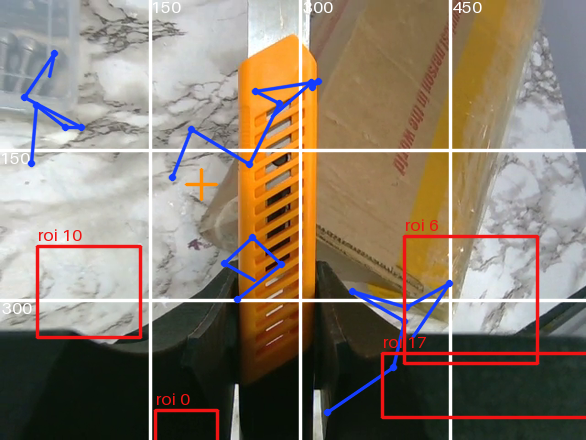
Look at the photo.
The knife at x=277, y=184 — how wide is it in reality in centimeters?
2.3
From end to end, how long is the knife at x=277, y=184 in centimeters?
9.7
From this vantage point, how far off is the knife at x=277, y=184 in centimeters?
10.7
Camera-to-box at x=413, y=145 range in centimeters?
19.1
